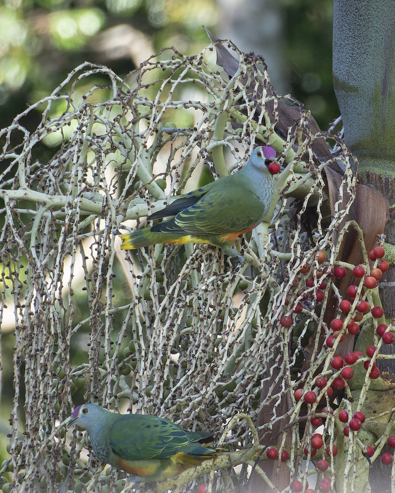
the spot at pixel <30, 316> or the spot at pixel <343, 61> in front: spot at pixel <30, 316>
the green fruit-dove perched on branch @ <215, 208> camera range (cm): 102.3
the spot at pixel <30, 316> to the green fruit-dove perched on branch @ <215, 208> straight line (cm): 24.9
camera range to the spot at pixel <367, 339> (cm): 108.2
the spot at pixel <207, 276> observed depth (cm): 100.8
